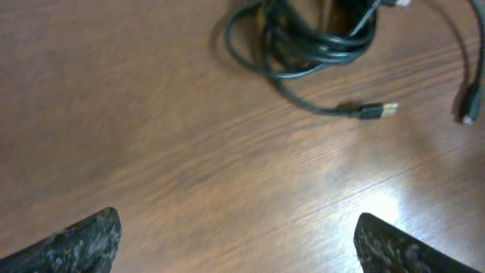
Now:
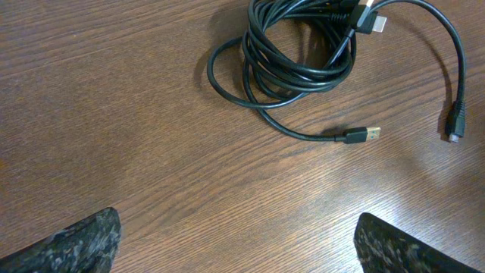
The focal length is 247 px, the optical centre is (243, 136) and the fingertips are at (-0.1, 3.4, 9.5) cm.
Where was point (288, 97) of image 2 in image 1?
[305, 68]
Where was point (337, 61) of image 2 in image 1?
[359, 33]
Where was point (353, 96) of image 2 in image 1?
[370, 72]
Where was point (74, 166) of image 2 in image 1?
[84, 128]
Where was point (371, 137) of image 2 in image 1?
[386, 114]
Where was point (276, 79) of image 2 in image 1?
[295, 48]
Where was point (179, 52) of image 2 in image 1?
[194, 16]
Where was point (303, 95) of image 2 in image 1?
[321, 67]
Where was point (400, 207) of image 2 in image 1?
[408, 186]
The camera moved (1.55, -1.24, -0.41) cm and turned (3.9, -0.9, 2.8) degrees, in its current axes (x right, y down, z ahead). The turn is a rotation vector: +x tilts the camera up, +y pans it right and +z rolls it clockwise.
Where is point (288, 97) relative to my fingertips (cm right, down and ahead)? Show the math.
In image 1: (305, 68)
Lens distortion: small
Without the rotation = (305, 68) rotated by (-3.9, 0.9, -2.8) degrees = (305, 83)
Disparity in x = 305 − 288 = 17 px
Pixels from centre = 305 − 243 = 62 px
Depth = (focal length × move right − pixels from centre × move ahead) / disparity = (247 × 1.55 − 62 × (-0.41)) / 17 = (382.85 − (-25.42)) / 17 = 408.27 / 17 = 24.0 cm
Right of the camera = (x − centre x) × depth / focal length = (288 − 243) × 24.0 / 247 = 4.4 cm
Down from the camera = (y − centre y) × depth / focal length = (97 − 136) × 24.0 / 247 = -3.8 cm
From the fingertips = (right, down, depth) − fingertips = (4.4, -3.8, 24.0) − (-0.1, 3.4, 9.5) = (4.5, -7.2, 14.5) cm
Between the fingers? no
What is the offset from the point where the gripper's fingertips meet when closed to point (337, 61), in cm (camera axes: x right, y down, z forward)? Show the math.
In image 1: (359, 33)
Lens distortion: small
Without the rotation = (359, 33) rotated by (-3.9, 0.9, -2.8) degrees = (356, 46)
Disparity in x = 356 − 337 = 19 px
Pixels from centre = 356 − 243 = 113 px
Depth = (focal length × move right − pixels from centre × move ahead) / disparity = (247 × 1.55 − 113 × (-0.41)) / 19 = (382.85 − (-46.33)) / 19 = 429.18 / 19 = 22.6 cm
Right of the camera ≈ 8.7 cm
Down from the camera ≈ -7.0 cm
From the fingertips = (right, down, depth) − fingertips = (8.7, -7.0, 22.6) − (-0.1, 3.4, 9.5) = (8.8, -10.4, 13.1) cm
Between the fingers? no
